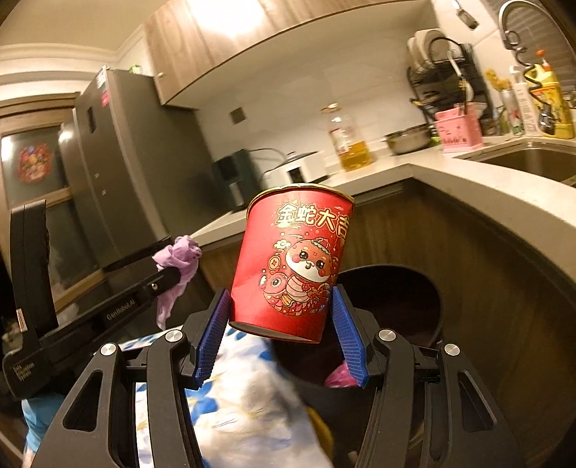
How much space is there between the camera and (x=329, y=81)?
3.618ft

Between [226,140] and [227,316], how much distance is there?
4.713 ft

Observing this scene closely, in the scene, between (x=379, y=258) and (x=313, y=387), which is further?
(x=379, y=258)

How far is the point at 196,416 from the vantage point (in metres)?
0.244

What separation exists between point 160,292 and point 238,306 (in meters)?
0.093

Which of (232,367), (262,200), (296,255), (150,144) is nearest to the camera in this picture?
(296,255)

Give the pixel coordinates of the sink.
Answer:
(531, 163)

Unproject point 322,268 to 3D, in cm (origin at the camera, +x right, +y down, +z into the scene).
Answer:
(1.7, 1.7, 11.6)

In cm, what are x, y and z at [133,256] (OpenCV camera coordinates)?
(-75.3, 11.2, 95.0)

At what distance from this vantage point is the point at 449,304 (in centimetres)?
61.4

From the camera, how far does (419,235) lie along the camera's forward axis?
29.52 inches

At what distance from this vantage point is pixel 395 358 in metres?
0.064

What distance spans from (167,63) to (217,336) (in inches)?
55.85

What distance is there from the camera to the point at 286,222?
12.5cm

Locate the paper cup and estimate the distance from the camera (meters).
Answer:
(294, 266), 0.113 meters

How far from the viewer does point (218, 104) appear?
128.2cm

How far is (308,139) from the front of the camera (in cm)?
124.5

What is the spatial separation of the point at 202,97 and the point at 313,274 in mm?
1446

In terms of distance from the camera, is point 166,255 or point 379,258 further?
point 379,258
